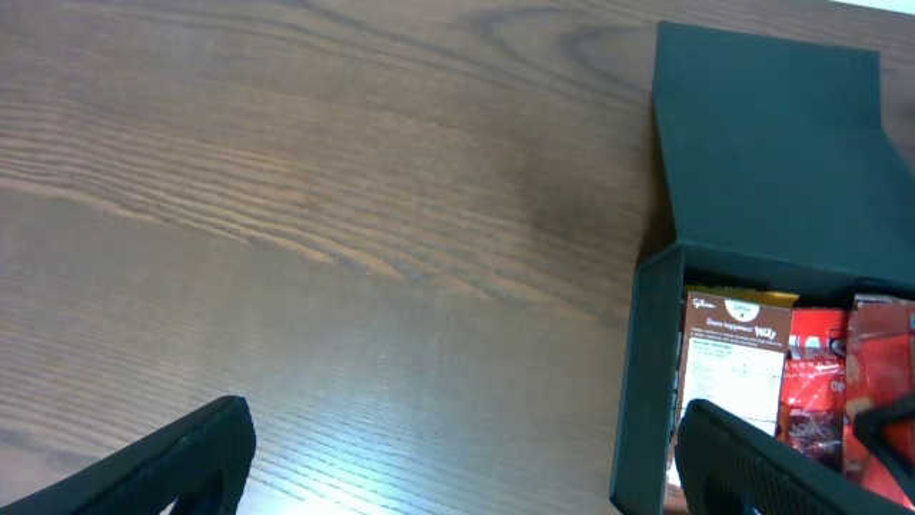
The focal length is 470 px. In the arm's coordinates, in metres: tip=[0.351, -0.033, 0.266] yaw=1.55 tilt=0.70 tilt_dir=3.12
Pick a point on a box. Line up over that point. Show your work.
Box: pixel (789, 176)
Going straight down, the gripper lands at: (458, 387)
Error right in the image ≈ 0.253 m
Error up in the image ≈ 0.157 m
Image right, in the arm's axes = (cos(yaw), sin(yaw)) = (cos(1.55), sin(1.55)) = (0.021, 1.000)
Image up, in the arm's axes = (-sin(yaw), cos(yaw)) = (-1.000, 0.021)
Move = error right · image right + error up · image up = 0.253 · (0.021, 1.000) + 0.157 · (-1.000, 0.021) = (-0.152, 0.256) m
Target = tip + move = (0.351, -0.033) + (-0.152, 0.256) = (0.199, 0.223) m
Distance to move = √((-0.152)² + 0.256²) = 0.298 m
Lined up before the move (within 0.02 m)? 0.298 ≥ 0.02, so no
